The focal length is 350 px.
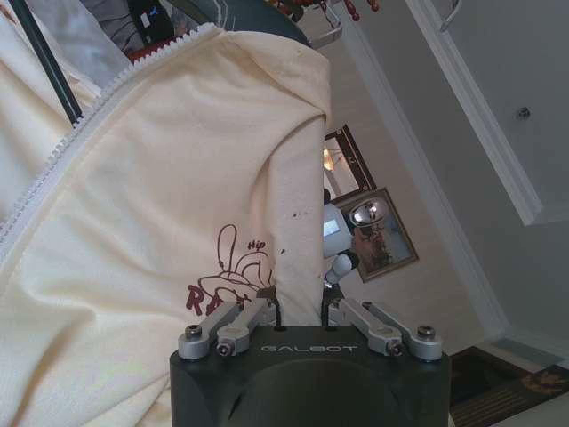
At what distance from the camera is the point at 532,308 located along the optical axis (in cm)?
289.7

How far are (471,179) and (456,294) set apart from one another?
3.939 feet

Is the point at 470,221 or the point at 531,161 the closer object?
the point at 531,161

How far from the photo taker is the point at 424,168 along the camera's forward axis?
11.957ft

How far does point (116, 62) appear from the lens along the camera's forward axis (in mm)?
811

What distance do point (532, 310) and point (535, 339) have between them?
265 mm

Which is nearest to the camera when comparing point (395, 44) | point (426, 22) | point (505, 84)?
point (505, 84)

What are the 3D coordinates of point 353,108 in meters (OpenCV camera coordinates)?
(0.790, -1.159, 3.768)

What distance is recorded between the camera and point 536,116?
7.332ft

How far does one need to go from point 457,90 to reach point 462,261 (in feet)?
5.625

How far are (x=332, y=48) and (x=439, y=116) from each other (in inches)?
60.17

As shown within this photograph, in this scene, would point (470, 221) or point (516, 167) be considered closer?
point (516, 167)

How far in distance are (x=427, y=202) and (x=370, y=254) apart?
2.670 ft

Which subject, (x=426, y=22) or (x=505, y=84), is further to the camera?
(x=426, y=22)

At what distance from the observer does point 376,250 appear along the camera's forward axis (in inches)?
139.24

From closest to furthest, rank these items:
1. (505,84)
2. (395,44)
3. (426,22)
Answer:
(505,84), (426,22), (395,44)

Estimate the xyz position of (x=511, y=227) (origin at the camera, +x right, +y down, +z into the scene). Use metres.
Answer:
(1.828, 0.090, 2.733)

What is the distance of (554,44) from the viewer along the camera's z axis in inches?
75.97

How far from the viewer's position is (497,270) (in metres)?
3.191

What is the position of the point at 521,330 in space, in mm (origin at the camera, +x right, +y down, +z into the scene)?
(2210, 1051, 3166)

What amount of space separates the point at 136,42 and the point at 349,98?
2.204 m

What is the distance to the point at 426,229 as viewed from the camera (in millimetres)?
3562

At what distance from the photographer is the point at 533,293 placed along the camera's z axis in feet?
9.186
